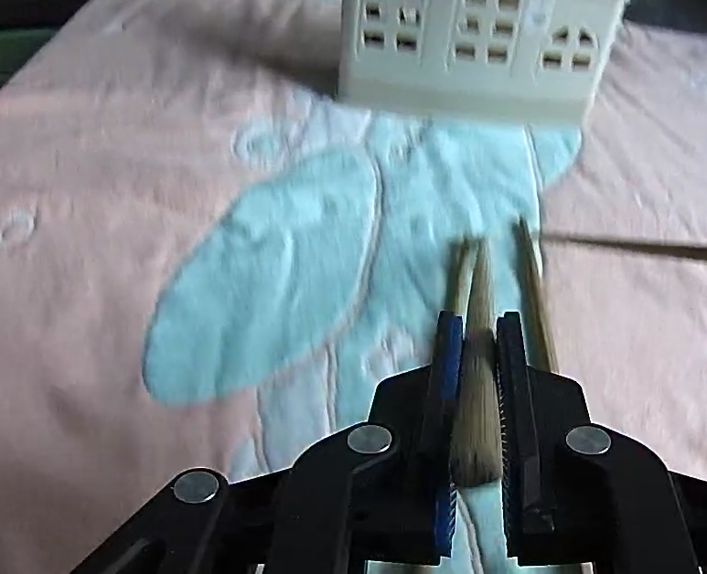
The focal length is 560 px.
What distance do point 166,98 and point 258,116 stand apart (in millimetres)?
77

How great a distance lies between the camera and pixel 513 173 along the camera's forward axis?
0.338 m

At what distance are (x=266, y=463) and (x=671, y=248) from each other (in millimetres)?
250

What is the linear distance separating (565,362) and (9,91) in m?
0.445

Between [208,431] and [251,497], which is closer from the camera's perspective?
[251,497]

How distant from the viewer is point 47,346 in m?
0.240

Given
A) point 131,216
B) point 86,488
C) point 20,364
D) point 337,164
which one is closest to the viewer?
point 86,488

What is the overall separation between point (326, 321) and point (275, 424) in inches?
2.26

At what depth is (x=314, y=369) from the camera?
0.804ft

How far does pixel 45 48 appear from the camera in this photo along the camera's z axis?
43.5 centimetres

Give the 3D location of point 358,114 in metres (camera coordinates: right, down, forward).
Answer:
(0.001, -0.118, 0.377)

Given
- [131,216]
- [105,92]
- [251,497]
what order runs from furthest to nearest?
[105,92], [131,216], [251,497]

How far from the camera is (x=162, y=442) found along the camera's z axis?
0.217 m

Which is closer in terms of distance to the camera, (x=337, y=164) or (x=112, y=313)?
(x=112, y=313)

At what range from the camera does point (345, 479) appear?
0.259 feet

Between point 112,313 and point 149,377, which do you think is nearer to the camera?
point 149,377

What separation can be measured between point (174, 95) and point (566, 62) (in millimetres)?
282

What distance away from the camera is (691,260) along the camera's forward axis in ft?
0.942

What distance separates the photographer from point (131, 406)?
22.6 centimetres

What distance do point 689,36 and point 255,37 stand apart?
507mm

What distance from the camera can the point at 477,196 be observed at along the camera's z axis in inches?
12.65

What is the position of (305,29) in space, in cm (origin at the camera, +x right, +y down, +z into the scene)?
(-5.1, -22.5, 46.7)

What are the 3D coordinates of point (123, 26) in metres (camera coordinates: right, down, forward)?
(-0.231, -0.228, 0.464)
